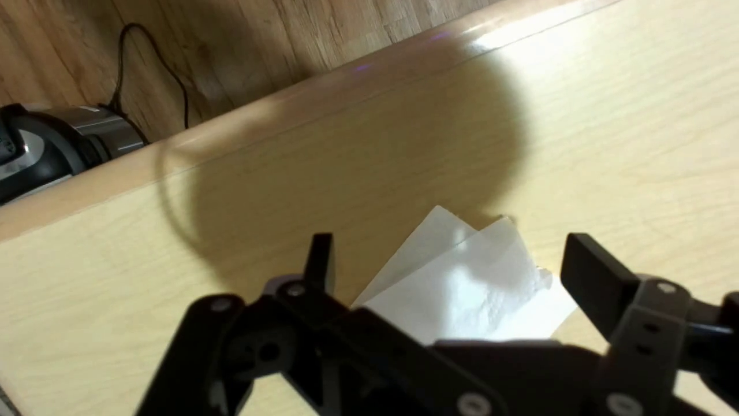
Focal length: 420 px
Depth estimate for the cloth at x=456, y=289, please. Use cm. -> 30.5 centimetres.
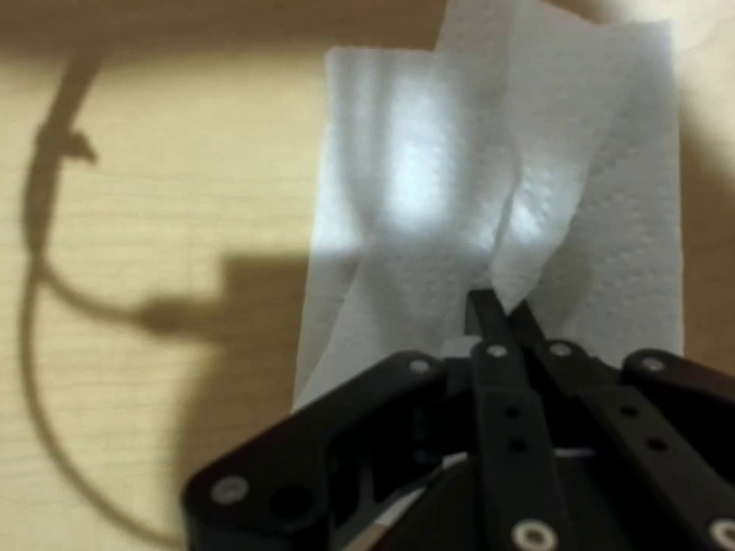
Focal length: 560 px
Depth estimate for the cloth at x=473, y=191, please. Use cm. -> 16.6 centimetres.
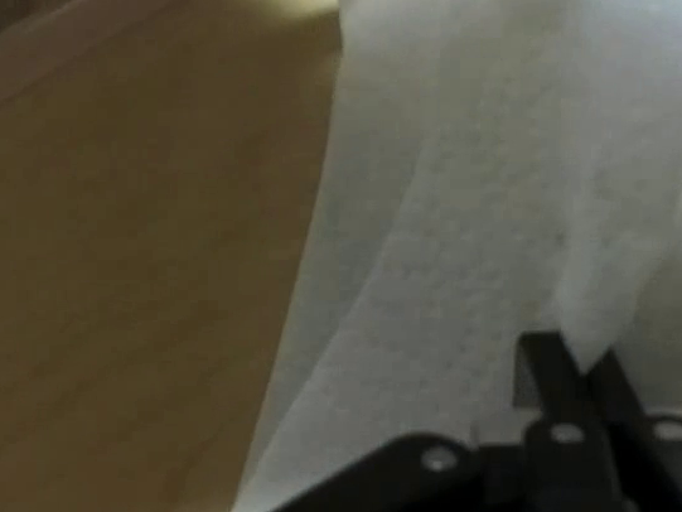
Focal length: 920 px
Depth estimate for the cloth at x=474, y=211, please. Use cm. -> 17.3 centimetres.
